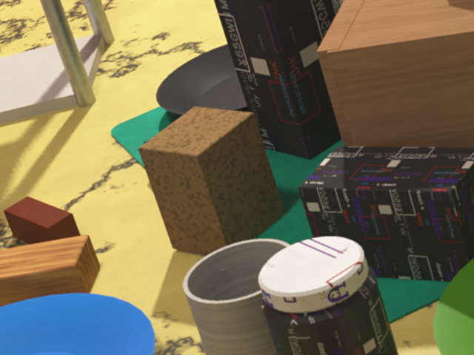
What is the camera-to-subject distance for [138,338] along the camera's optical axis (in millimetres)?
1292

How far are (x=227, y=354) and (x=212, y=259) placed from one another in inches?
2.95

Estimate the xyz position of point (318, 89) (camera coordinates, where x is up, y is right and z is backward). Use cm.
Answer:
(7.4, 6.9, -150.3)

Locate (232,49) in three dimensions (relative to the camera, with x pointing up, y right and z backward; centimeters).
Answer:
(10.9, -0.3, -151.8)

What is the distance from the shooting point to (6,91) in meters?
1.83

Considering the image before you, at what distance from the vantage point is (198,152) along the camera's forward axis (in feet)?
4.46

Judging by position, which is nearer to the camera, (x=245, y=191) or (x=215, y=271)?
(x=215, y=271)

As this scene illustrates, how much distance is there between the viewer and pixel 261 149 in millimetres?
1408

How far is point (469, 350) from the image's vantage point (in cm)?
116.1

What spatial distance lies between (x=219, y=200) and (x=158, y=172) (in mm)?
56

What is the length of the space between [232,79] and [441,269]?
1.606 ft

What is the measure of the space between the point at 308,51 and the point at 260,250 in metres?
0.32

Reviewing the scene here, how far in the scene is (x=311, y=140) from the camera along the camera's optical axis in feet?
4.95

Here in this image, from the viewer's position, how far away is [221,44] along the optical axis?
1.81 metres

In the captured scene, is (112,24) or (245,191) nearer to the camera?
(245,191)

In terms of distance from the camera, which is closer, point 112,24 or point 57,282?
point 57,282

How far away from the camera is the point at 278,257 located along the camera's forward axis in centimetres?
111.6
